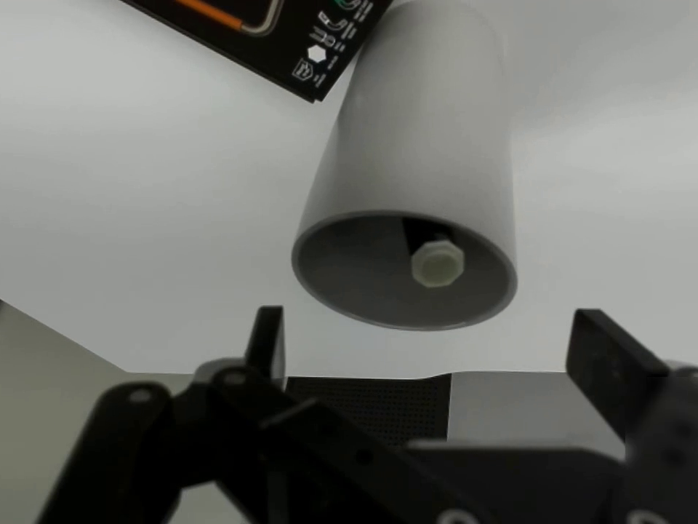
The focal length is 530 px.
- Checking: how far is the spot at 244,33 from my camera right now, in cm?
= 23.2
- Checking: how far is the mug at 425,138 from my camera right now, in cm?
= 18.5
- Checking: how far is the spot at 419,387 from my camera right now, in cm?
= 92.7
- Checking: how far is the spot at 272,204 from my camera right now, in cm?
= 38.7
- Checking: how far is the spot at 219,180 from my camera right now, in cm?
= 37.4
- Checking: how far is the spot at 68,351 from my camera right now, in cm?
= 140.2
